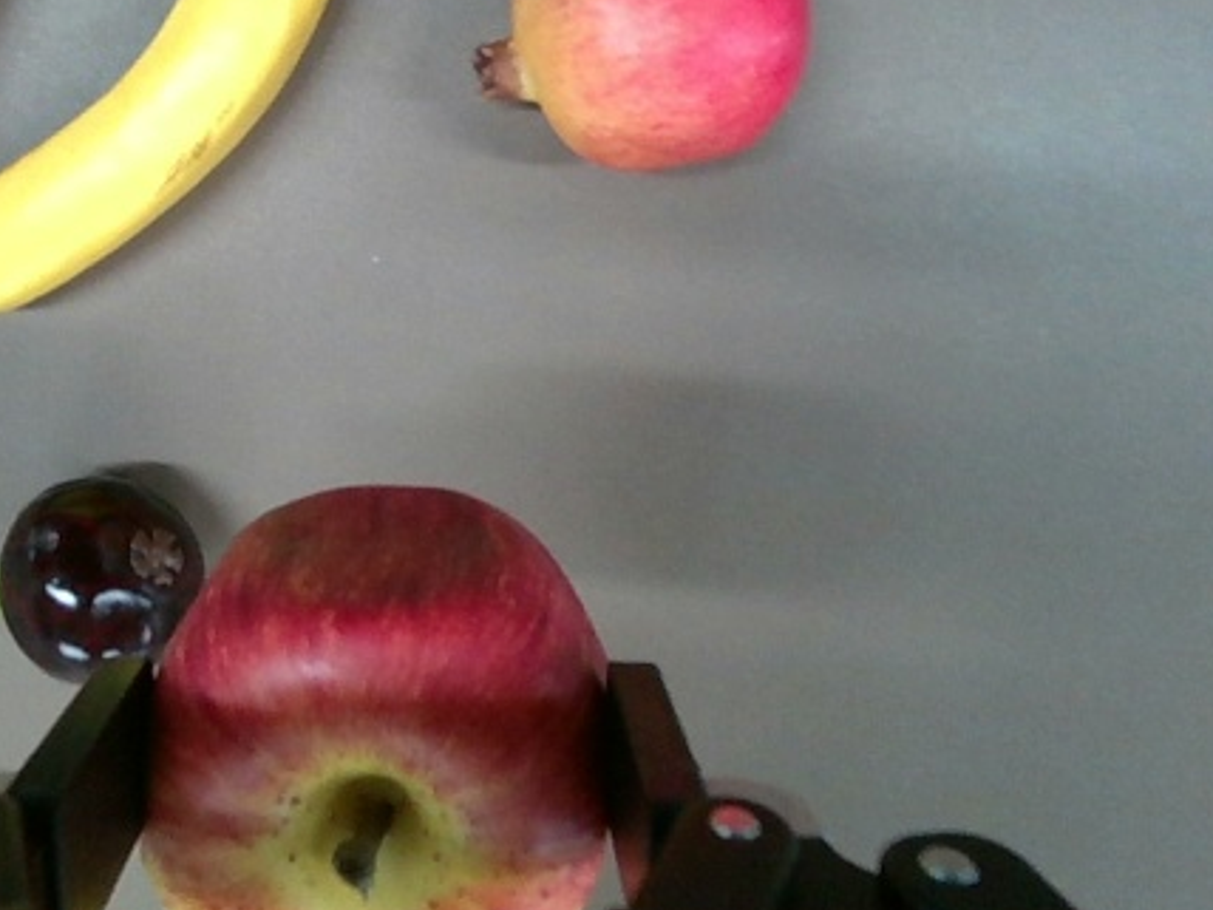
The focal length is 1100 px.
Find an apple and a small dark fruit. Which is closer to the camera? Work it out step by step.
Apple: at (375, 806), depth ≈ 14.3 cm
Small dark fruit: at (100, 571), depth ≈ 31.2 cm
Comparison: 14.3 < 31.2
Closer to the camera: apple
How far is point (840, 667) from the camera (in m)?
0.364
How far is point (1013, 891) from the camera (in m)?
0.100
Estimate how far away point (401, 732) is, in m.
0.137
